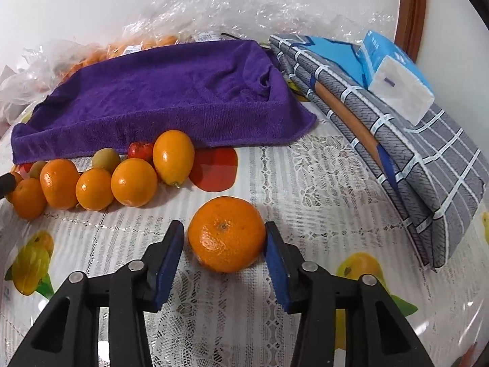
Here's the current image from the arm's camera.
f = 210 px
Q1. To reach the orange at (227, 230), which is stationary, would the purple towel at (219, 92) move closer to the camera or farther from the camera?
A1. Closer

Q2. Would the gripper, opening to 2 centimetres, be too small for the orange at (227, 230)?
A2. Yes

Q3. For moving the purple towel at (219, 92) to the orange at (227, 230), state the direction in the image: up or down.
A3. Down

